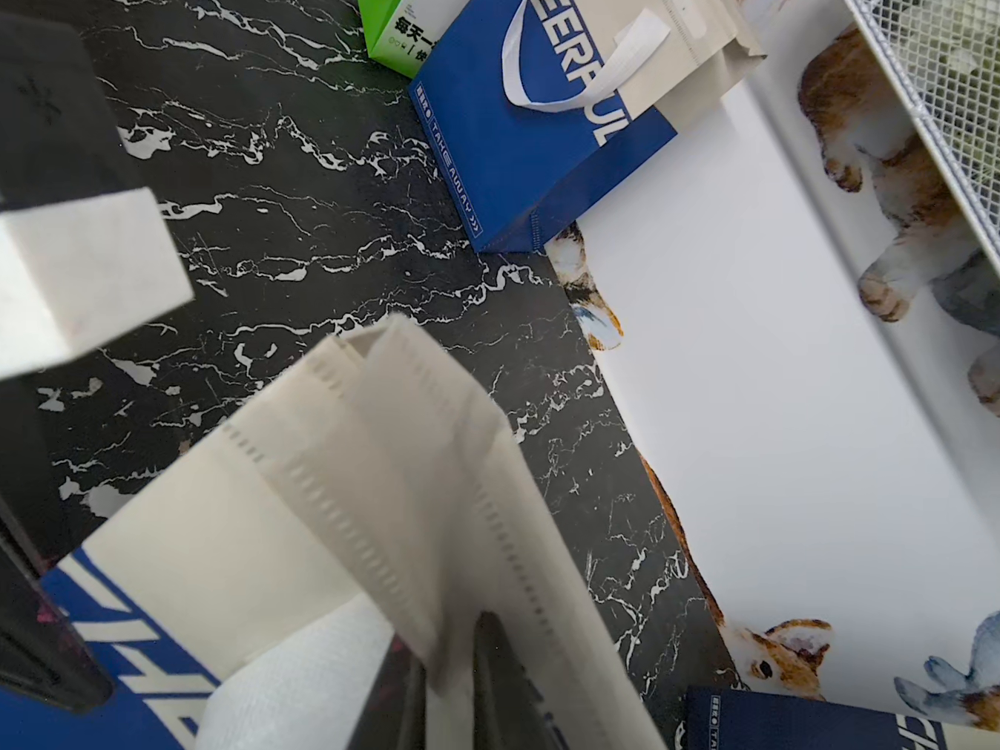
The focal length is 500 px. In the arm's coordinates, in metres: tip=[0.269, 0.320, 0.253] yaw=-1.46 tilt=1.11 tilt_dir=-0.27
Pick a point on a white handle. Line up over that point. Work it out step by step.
White handle: pixel (645, 35)
Spot straight below the gripper: (456, 640)
Gap right in the picture ≈ 0.175 m
Gap up in the picture ≈ 0.378 m
Picture right, in the arm's axes = (cos(yaw), sin(yaw)) = (cos(-1.46), sin(-1.46)) = (0.111, -0.994)
Picture up, in the arm's axes = (-sin(yaw), cos(yaw)) = (0.994, 0.111)
Move = gap right × picture right + gap up × picture up = 0.175 × (0.111, -0.994) + 0.378 × (0.994, 0.111) = (0.395, -0.132) m
New position = tip + move = (0.269, 0.320) + (0.395, -0.132) = (0.664, 0.188) m
Distance to move = √(0.395² + (-0.132)²) = 0.416 m
Lined up before the move (within 0.02 m)? 0.416 ≥ 0.02, so no
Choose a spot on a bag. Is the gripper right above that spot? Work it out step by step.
Bag: pixel (604, 17)
Spot straight below the gripper: (456, 640)
Gap right in the picture ≈ 0.162 m
Gap up in the picture ≈ 0.419 m
Picture right, in the arm's axes = (cos(yaw), sin(yaw)) = (cos(-1.46), sin(-1.46)) = (0.111, -0.994)
Picture up, in the arm's axes = (-sin(yaw), cos(yaw)) = (0.994, 0.111)
Move = gap right × picture right + gap up × picture up = 0.162 × (0.111, -0.994) + 0.419 × (0.994, 0.111) = (0.434, -0.115) m
New position = tip + move = (0.269, 0.320) + (0.434, -0.115) = (0.703, 0.205) m
Distance to move = √(0.434² + (-0.115)²) = 0.449 m
Lined up (within 0.02 m)? 0.449 ≥ 0.02, so no
